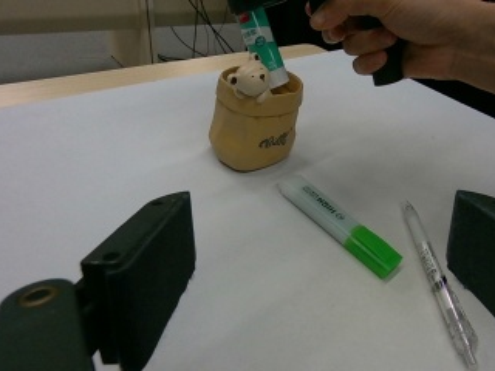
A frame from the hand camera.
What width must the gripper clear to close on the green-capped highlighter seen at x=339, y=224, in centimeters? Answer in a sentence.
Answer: From the image, the width of the green-capped highlighter seen at x=339, y=224 is estimated at 2.1 cm.
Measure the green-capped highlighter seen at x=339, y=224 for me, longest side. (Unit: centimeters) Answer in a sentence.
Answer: The estimated length of the green-capped highlighter seen at x=339, y=224 is 12.1 cm.
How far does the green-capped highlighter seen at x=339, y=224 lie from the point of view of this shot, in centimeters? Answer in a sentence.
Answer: The green-capped highlighter seen at x=339, y=224 sits 27.0 cm from the camera.
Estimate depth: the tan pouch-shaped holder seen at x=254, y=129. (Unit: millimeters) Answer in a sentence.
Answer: Measured from the camera, the tan pouch-shaped holder seen at x=254, y=129 is 291 mm away.
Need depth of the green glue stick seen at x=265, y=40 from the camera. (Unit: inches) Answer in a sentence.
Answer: From the lens, the green glue stick seen at x=265, y=40 is about 10.9 in away.
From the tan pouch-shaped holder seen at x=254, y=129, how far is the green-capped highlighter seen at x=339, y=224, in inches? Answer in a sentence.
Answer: The real-world distance between the tan pouch-shaped holder seen at x=254, y=129 and the green-capped highlighter seen at x=339, y=224 is approximately 4.3 in.
